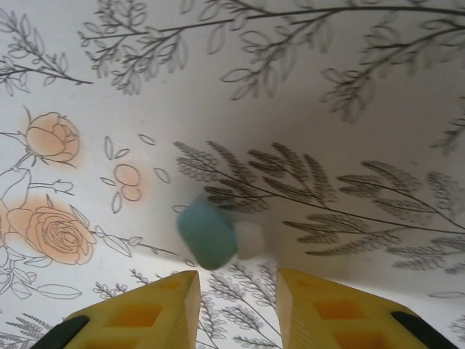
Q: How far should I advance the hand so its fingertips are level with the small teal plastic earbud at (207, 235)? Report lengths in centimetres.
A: That'd be 0.6 cm.
